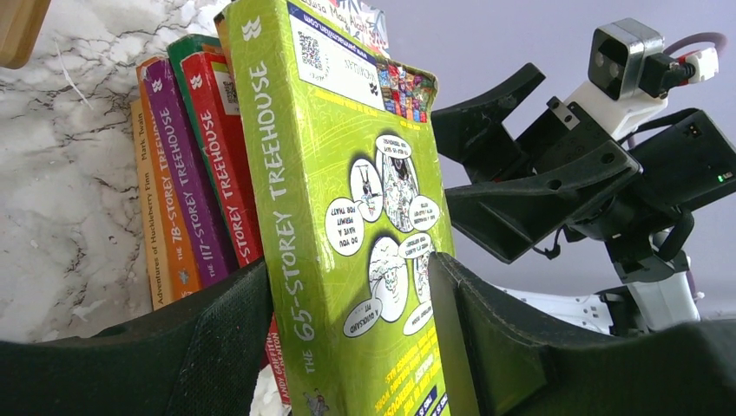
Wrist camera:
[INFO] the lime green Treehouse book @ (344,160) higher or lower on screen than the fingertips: Higher.
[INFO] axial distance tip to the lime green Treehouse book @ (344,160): 1.1 inches.
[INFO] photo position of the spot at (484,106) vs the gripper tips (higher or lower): Higher.
